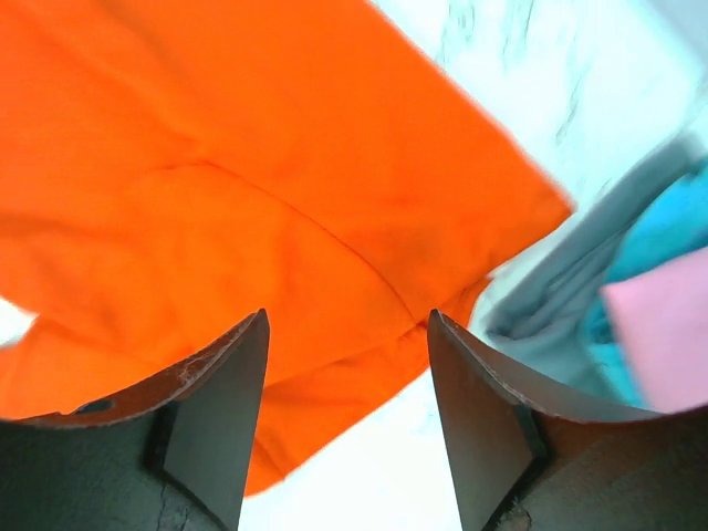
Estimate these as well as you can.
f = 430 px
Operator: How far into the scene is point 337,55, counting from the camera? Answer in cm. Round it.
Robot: ~28 centimeters
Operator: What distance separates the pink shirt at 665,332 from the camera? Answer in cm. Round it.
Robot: ~24 centimeters
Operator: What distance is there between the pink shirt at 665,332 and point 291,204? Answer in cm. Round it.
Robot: ~23 centimeters
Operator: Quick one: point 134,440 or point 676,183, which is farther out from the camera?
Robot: point 676,183
